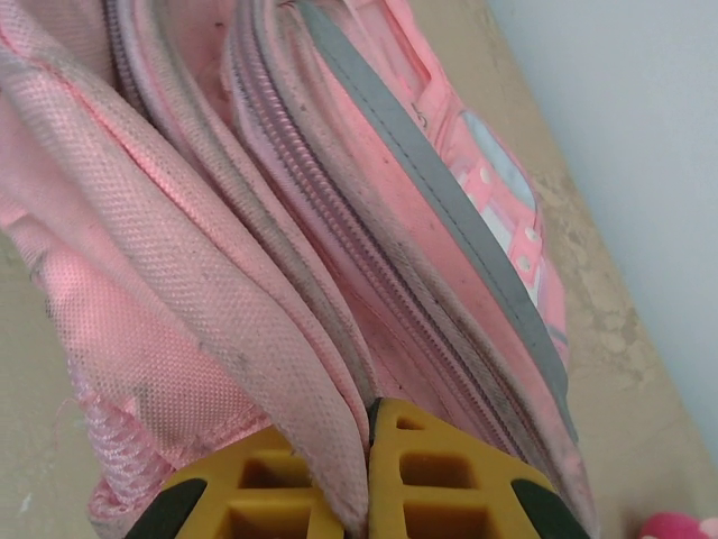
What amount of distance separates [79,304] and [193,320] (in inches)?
1.16

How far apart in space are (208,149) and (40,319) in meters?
0.240

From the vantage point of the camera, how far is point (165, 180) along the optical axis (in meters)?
0.068

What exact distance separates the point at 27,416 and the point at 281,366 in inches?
9.96

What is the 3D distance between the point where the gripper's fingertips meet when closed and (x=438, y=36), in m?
0.466

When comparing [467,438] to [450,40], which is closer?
[467,438]

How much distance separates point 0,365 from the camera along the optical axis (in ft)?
0.780

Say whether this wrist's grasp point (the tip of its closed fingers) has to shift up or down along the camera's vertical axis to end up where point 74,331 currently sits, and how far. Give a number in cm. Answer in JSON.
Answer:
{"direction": "up", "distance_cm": 2.4}

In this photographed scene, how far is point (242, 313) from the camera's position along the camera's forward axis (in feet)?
0.214

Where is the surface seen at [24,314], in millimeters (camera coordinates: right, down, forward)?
(-192, 27, 247)

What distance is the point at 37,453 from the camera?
23.7 cm

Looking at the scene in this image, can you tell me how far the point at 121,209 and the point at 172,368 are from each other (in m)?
0.033

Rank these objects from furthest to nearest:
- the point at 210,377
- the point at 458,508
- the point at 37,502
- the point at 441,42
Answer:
the point at 441,42 > the point at 37,502 > the point at 210,377 > the point at 458,508

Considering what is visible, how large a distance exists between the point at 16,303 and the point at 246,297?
0.254 m

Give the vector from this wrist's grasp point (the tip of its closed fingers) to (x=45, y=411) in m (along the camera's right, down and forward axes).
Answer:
(-0.177, 0.044, 0.149)

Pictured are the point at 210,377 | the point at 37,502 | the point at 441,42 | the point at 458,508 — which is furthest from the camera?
the point at 441,42

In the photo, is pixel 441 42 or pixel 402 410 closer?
pixel 402 410

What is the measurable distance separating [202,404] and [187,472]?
0.069ft

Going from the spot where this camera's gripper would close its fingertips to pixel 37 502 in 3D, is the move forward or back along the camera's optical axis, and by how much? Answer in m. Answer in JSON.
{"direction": "forward", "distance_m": 0.139}

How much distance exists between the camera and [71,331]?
0.253 ft

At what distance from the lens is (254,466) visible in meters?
0.068

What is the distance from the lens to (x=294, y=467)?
7.2cm

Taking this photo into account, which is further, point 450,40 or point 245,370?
point 450,40

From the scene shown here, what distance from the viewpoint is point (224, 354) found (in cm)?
6.4

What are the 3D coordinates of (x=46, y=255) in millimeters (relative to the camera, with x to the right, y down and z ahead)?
(-57, -2, 78)

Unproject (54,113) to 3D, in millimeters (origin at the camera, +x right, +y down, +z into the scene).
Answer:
(-46, -23, 65)

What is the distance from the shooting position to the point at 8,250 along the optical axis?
9.84 inches
